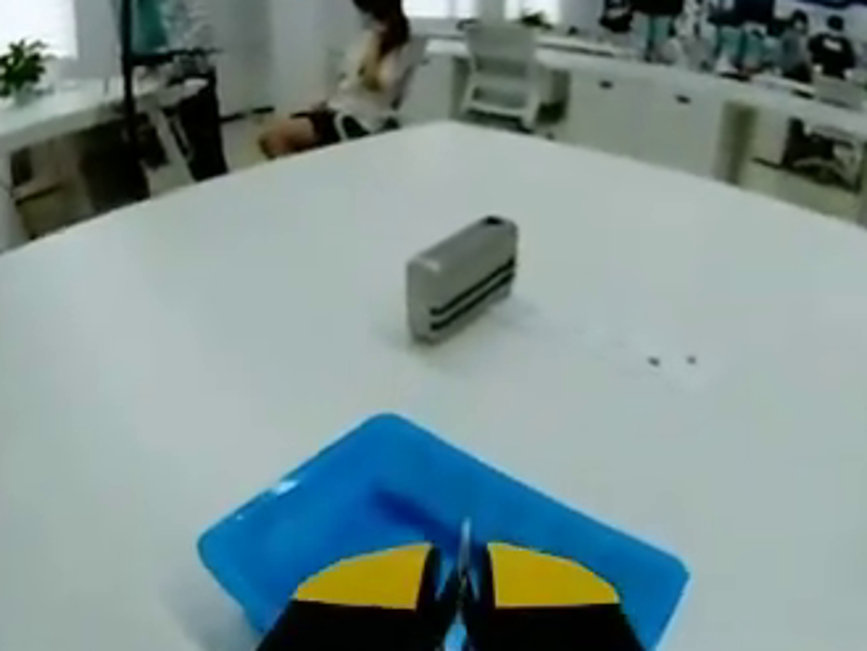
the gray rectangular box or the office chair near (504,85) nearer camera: gray rectangular box
